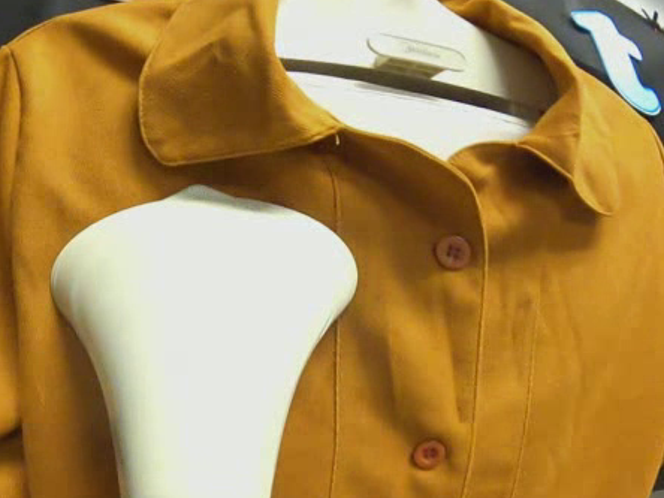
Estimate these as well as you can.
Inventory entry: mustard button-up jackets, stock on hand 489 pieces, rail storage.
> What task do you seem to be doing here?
Steaming a jacket
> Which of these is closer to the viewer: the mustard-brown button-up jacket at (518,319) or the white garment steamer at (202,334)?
The white garment steamer
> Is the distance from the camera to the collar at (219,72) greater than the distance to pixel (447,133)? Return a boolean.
False
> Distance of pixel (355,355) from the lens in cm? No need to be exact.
~19 cm
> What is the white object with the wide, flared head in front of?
It is in front of the mustard-brown jacket, on the left side of the photo.
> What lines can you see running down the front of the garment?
Vertical lines of stitching run down the front of the garment.
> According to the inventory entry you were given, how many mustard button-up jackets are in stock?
489 pieces
